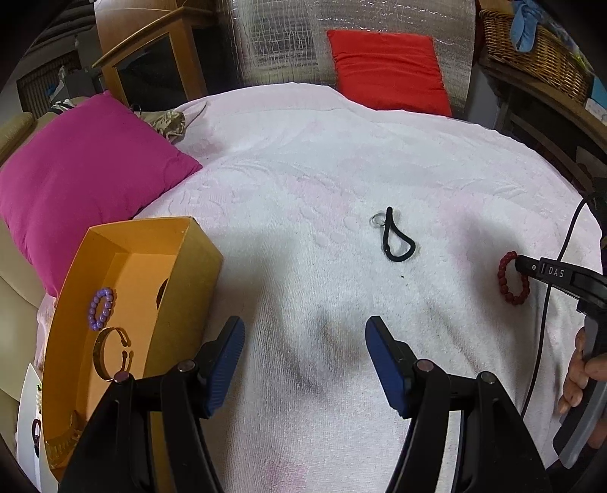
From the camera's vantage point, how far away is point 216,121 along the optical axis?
1.413 feet

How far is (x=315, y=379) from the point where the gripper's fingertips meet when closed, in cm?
5.7

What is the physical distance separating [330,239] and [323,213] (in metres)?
0.038

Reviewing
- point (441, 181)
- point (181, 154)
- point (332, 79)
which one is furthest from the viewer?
point (332, 79)

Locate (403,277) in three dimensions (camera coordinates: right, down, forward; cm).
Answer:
(9.3, 1.6, 20.1)

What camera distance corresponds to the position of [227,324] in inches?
4.22

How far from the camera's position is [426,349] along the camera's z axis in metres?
0.155

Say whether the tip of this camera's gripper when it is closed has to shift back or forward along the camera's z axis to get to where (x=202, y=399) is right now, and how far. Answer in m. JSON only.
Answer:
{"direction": "back", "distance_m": 0.067}

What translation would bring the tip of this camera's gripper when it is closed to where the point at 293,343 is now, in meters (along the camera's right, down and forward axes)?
(-0.007, 0.029, 0.041)

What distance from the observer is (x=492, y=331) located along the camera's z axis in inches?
5.85

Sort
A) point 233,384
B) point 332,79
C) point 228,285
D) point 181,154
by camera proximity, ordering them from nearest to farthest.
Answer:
point 233,384, point 228,285, point 181,154, point 332,79

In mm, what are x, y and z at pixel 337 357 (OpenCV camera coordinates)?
(26, 72, 161)

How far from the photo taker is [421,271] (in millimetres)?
201

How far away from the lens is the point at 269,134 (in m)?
0.433

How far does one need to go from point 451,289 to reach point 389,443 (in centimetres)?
14.4

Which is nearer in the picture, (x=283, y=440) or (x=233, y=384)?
(x=283, y=440)

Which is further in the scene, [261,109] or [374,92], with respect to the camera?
[374,92]

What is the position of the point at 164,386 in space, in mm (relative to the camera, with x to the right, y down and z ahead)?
(-48, 43, 61)

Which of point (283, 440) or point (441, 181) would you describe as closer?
point (283, 440)

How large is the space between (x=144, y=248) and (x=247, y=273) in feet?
0.446

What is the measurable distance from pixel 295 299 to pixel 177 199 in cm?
26.6

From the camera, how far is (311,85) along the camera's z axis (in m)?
0.483

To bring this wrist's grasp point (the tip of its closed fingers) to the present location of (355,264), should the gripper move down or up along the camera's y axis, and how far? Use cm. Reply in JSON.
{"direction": "up", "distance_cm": 3.0}

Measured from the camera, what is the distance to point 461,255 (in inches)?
7.94

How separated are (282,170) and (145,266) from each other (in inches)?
8.76

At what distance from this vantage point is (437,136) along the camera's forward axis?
36.7cm

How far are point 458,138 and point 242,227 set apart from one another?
1.544ft
